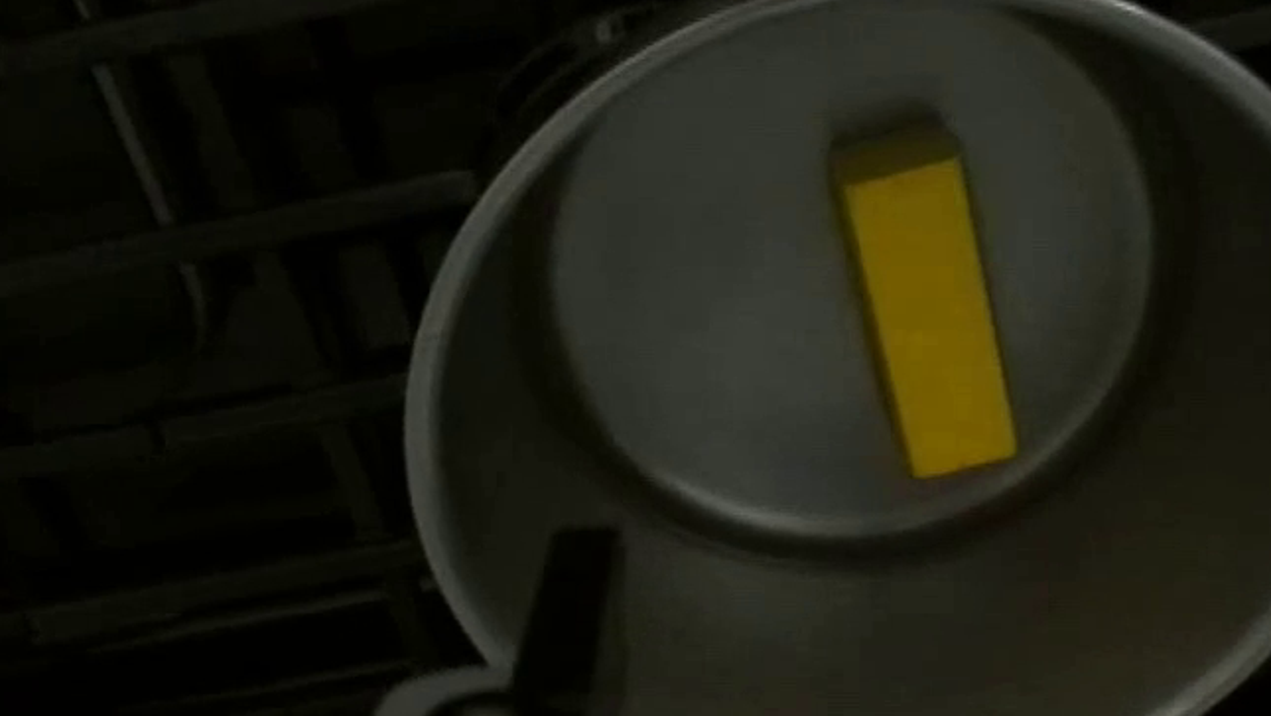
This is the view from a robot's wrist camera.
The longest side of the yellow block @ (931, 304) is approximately 8.4 cm.
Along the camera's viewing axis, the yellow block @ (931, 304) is 33.6 cm out.
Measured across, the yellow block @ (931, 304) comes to 2.9 cm.
